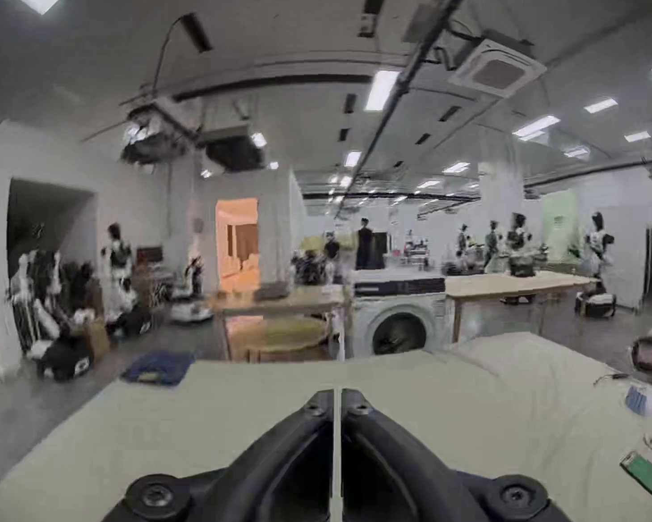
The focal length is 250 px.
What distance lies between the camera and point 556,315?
8.496 feet

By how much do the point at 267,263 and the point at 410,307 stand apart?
207.12 inches

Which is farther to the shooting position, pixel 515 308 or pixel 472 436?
pixel 515 308

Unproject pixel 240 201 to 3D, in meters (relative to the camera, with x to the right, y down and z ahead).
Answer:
(-2.159, -1.531, 6.145)

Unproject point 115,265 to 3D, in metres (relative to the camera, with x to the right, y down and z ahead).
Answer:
(-2.873, 0.008, 2.722)

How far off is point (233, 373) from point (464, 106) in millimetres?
8361

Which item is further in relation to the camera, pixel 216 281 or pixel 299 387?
pixel 216 281

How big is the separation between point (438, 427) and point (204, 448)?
23.79 inches

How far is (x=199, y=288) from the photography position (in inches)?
138.86

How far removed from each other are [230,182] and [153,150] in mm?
2140

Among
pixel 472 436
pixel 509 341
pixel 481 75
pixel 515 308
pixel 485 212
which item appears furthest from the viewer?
pixel 485 212

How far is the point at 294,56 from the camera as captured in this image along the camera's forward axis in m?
3.19

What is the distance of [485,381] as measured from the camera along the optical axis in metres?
0.69

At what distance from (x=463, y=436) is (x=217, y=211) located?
6671mm

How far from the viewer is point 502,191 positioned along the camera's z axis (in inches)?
215.84

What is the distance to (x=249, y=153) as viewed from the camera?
5268 mm

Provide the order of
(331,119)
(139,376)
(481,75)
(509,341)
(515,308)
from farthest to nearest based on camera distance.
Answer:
(331,119), (515,308), (481,75), (509,341), (139,376)

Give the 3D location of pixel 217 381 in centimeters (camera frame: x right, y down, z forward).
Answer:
(-41.5, 44.8, 83.5)

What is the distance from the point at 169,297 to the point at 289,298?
282.4cm

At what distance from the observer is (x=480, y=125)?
548.8 cm

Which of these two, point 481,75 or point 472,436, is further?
point 481,75

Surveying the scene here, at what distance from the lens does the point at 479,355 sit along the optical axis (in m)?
0.89

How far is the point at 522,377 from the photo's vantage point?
655 millimetres
